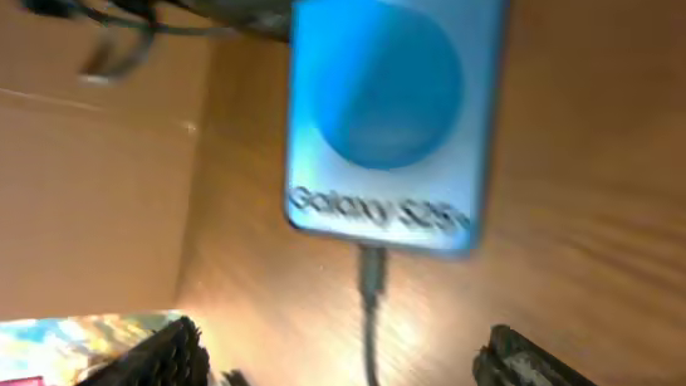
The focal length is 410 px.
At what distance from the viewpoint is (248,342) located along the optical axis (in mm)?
567

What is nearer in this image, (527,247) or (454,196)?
(454,196)

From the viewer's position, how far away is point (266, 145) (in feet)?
1.88

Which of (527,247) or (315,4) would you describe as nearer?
(315,4)

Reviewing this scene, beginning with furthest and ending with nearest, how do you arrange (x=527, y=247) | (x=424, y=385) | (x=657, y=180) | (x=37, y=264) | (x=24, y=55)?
1. (x=37, y=264)
2. (x=24, y=55)
3. (x=424, y=385)
4. (x=527, y=247)
5. (x=657, y=180)

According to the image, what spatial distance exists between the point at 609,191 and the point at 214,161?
65.6 cm

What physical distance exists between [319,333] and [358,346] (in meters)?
0.07

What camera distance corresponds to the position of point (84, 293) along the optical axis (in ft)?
2.54

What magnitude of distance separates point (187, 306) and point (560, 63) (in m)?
0.77

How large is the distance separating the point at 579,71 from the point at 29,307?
90.1 cm

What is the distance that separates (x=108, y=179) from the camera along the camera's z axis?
0.75 m

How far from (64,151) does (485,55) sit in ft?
2.55

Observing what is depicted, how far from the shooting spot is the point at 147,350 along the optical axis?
2.98 inches

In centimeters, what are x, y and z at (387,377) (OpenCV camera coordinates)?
(3.8, 15.6, 34.3)

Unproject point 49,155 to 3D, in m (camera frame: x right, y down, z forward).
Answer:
(-0.498, -0.064, 0.690)

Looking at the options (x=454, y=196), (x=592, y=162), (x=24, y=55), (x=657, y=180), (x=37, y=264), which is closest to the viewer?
(x=454, y=196)

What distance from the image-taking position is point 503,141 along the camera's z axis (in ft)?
0.90

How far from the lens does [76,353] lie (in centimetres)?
223.9

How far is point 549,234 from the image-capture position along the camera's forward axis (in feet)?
0.80

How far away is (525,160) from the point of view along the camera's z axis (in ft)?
0.85

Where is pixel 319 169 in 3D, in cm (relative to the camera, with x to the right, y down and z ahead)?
(-0.9, -0.9, 15.8)

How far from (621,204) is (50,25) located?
79.8 centimetres

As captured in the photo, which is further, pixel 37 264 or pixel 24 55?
pixel 37 264
